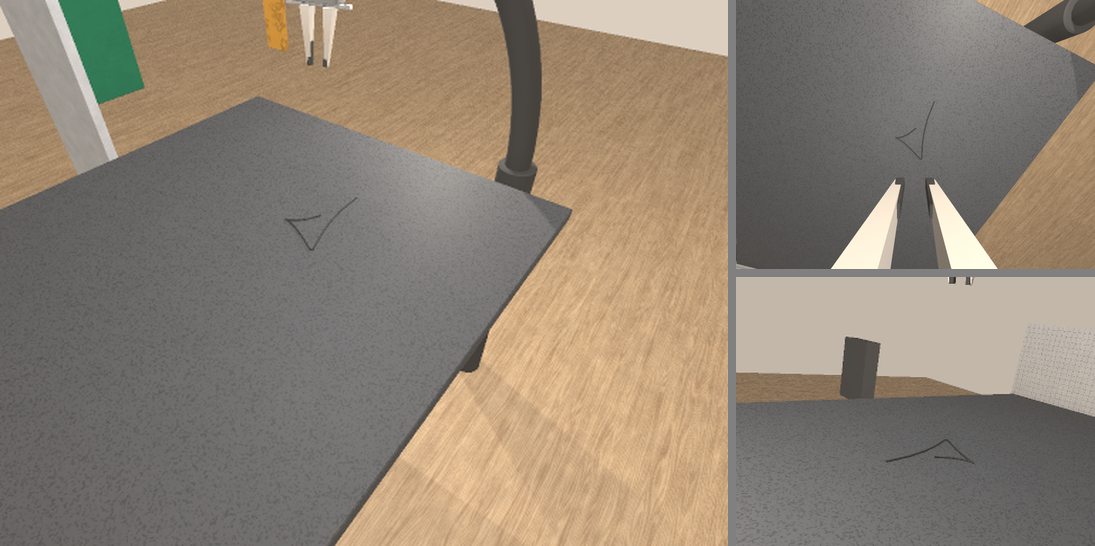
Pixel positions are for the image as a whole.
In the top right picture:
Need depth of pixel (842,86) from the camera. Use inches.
Pixel (842,86) sits about 14.8 in away.
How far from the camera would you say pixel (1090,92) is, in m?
I'd estimate 1.062 m.
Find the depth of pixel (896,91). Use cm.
It's roughly 37.8 cm from the lens.
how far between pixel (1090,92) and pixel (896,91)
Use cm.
The distance is about 165.3 cm.
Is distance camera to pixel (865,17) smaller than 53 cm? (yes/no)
Yes
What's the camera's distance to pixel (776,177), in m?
The camera is 0.475 m from pixel (776,177).
